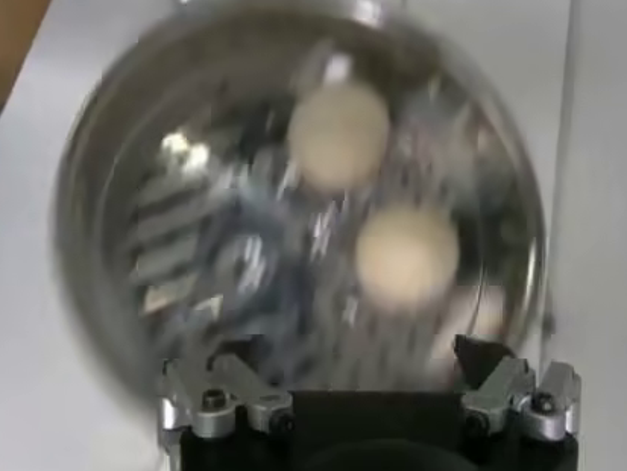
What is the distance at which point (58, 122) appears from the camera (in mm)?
501

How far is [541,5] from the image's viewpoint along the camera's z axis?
63.0 centimetres

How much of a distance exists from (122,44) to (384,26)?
1.008 ft

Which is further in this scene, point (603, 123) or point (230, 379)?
point (603, 123)

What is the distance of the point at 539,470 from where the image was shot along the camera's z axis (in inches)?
5.18

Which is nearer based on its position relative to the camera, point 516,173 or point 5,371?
point 516,173

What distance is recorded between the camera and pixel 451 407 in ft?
0.507

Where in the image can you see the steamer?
[103,173]

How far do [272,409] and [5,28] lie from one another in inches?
57.94

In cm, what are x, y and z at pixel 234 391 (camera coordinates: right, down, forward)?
(-2.4, 4.8, 15.6)

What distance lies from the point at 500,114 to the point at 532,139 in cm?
29.5

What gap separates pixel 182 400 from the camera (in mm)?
154

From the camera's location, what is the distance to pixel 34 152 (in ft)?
1.610

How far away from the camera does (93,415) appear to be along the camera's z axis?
0.446m

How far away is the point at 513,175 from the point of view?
32.3 cm

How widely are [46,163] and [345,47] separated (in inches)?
12.39

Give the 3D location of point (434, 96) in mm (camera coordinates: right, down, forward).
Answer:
(88, -100, 354)

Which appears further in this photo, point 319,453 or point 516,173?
point 516,173
